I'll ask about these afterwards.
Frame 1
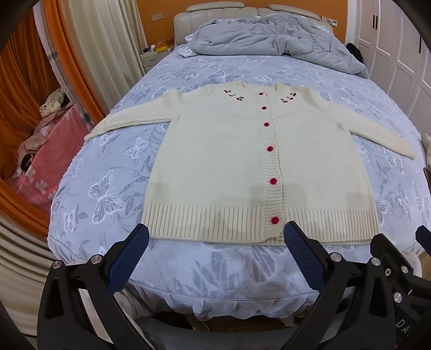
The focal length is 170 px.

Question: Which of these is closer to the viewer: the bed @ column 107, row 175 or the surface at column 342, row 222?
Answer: The surface at column 342, row 222

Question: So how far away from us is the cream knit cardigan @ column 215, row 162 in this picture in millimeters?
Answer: ~342 millimetres

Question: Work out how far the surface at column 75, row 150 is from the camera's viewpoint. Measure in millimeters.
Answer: ~989 millimetres

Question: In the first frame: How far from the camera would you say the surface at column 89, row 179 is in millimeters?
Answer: ~358 millimetres

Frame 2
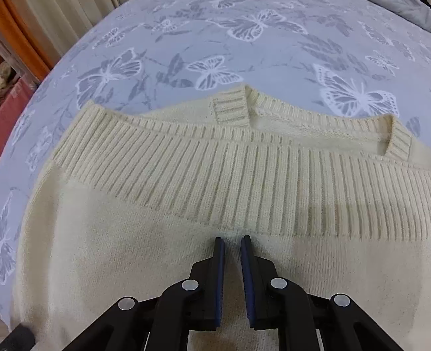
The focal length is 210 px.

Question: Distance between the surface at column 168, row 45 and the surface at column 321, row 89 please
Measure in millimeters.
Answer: ~228 millimetres

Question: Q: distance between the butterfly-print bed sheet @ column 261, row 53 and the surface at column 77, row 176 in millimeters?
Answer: ~243 millimetres

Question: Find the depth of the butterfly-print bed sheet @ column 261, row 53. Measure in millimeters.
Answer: ~223 millimetres

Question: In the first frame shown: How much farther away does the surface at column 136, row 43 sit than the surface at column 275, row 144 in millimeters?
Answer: ~1034 millimetres

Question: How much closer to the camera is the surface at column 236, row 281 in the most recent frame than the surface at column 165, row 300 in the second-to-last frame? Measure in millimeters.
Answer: 132 millimetres

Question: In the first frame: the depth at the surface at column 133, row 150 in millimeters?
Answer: ~396 millimetres

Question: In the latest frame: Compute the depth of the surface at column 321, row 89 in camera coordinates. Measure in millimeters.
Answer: ~184 millimetres

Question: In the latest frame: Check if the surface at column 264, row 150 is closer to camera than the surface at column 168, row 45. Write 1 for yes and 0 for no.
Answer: 1

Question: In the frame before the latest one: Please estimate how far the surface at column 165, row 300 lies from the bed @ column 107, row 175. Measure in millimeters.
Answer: ~317 millimetres

